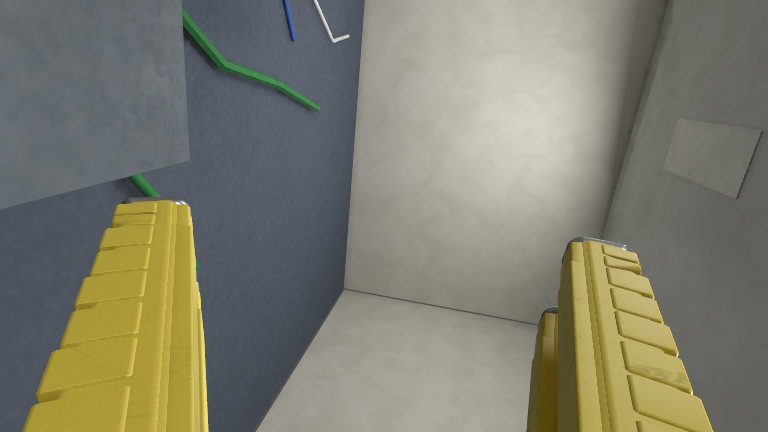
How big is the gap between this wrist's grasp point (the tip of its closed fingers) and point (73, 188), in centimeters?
58.0

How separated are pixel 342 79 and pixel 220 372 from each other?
3.075 meters

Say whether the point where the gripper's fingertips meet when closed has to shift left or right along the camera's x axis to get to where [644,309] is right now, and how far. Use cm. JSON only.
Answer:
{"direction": "right", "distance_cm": 6.7}

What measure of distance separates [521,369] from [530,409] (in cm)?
507.4

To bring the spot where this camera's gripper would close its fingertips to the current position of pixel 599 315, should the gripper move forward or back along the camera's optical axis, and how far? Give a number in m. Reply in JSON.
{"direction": "back", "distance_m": 0.046}

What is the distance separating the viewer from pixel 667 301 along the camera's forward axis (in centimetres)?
339.1

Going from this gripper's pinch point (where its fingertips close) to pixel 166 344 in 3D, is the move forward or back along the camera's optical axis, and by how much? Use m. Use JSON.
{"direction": "back", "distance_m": 0.068}

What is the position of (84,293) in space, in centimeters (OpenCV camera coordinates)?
(-6.2, 1.6, 8.5)

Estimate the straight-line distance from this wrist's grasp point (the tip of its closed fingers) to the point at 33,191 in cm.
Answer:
55.2

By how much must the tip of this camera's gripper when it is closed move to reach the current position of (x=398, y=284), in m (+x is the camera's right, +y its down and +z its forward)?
(0.205, 0.940, 5.615)

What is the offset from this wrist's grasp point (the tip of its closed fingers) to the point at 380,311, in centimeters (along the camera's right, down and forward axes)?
(-4.5, 126.7, 539.6)

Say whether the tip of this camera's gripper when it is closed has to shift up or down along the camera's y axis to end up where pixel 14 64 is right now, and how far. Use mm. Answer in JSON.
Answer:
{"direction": "up", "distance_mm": 187}

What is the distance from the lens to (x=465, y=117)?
4.937 m

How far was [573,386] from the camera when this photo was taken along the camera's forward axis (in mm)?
82

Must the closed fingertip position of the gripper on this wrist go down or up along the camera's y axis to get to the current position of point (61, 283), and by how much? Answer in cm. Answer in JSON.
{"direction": "down", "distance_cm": 22.7}

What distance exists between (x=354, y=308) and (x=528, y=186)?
9.008ft

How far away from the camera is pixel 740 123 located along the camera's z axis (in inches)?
111.47

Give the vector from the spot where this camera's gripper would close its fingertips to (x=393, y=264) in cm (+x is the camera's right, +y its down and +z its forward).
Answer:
(13.3, 65.1, 554.1)

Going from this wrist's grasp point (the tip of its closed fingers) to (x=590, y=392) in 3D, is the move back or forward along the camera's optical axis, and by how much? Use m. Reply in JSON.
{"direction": "back", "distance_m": 0.067}

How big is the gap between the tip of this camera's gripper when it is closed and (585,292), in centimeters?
6.6
